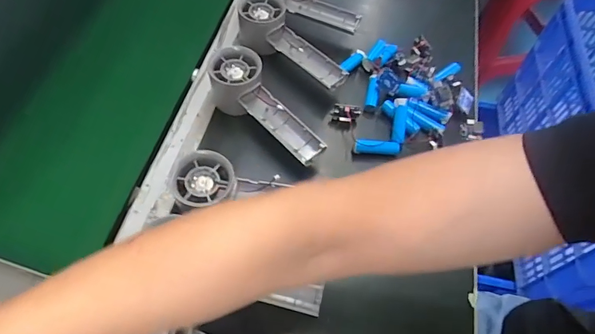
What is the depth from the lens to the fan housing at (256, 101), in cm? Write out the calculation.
Edges: (219, 49), (307, 165)
Actual span parallel to the image plane ≈ 15.8 cm
Span in the image = √((307 - 219)² + (165 - 49)²) = 146 px
Focal length ≈ 410 px
Distance from the camera = focal length × actual span / span in the image = 410 × 15.8 / 146 = 44.4 cm
